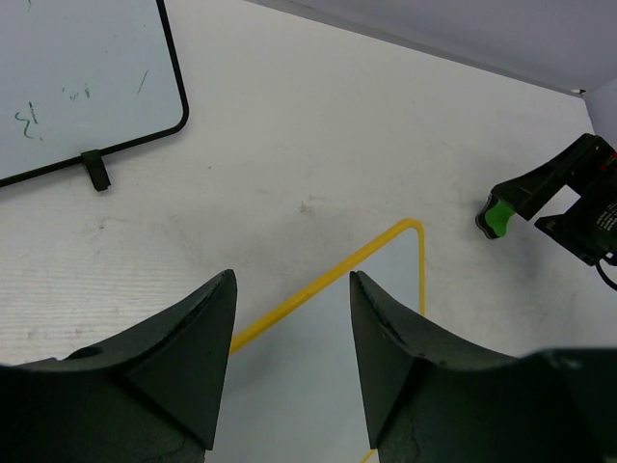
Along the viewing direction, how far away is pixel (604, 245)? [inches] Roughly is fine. 14 in
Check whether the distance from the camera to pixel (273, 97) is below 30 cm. nope
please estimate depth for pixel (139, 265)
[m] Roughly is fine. 0.32 m
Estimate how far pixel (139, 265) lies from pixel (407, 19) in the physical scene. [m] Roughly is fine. 0.50 m
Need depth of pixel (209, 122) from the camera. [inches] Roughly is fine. 15 in
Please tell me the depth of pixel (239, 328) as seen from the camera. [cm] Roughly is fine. 34 cm
